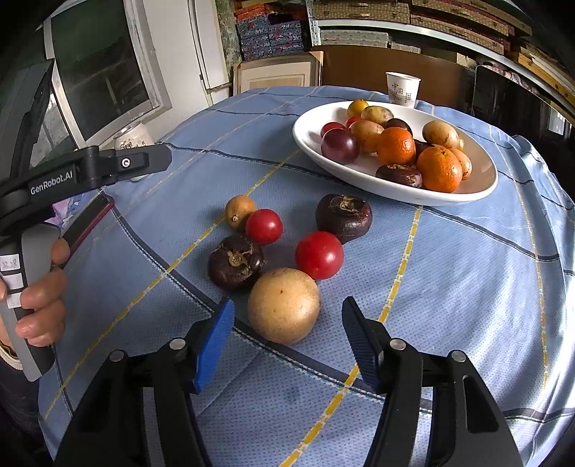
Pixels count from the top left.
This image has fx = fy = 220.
Q: As seen in the photo, which lies farther from the camera: the white oval plate near (467, 195) or the big tan round fruit near (283, 305)?
A: The white oval plate.
Q: Depth-wise, the small brown fruit near (239, 211) or the spot at (340, 193): which comes first?
A: The small brown fruit near (239, 211).
Q: Is the spot at (137, 281) more in the foreground than the spot at (162, 331)? Reply YES or NO.
A: NO.
Q: Taking depth into account, what's the distance between the small brown fruit near (239, 211) and the white oval plate near (467, 195), in millimeters?
A: Roughly 188 millimetres.
Q: 100 millimetres: is the spot at (458, 121) farther than that from the camera? Reply YES or NO.
A: YES.
